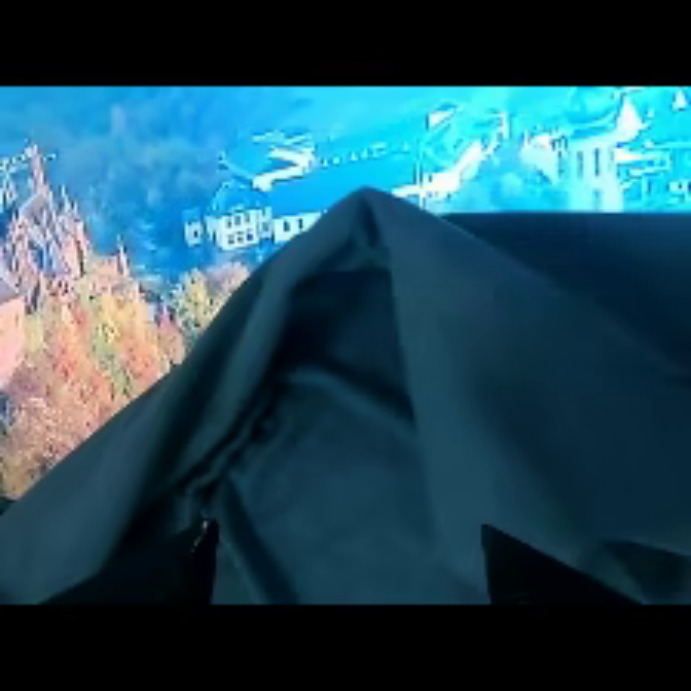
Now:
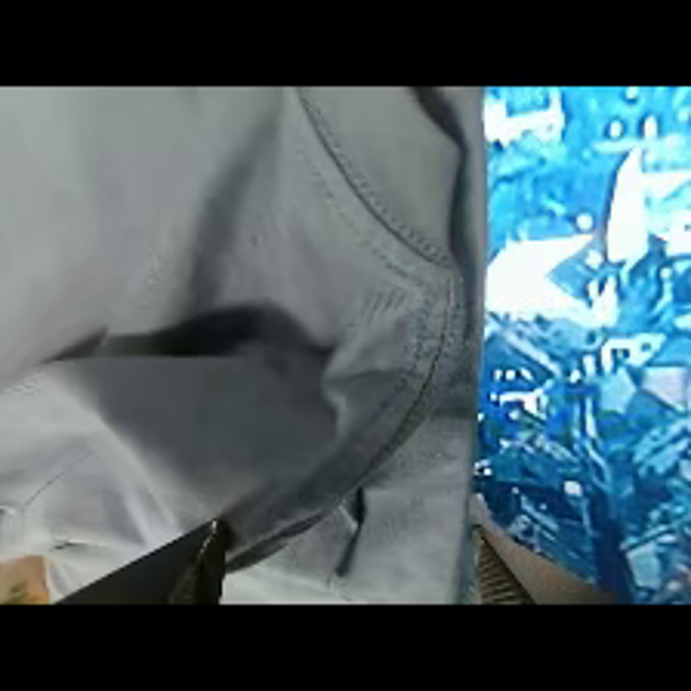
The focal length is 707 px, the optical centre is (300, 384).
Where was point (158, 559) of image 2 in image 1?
on the gripper
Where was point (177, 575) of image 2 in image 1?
on the gripper
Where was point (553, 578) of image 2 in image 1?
on the gripper
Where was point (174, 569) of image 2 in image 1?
on the gripper
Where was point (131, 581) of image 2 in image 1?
on the gripper
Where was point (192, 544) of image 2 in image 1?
on the gripper
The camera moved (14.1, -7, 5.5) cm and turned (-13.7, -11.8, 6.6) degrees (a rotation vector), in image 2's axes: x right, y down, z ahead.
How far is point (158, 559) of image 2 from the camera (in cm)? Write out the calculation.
Match in image 1: it moves with the camera, so can't triangulate
Depth by eye ≈ 16.0 cm
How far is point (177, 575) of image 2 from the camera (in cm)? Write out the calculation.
Match in image 1: it moves with the camera, so can't triangulate
Depth by eye ≈ 15.6 cm
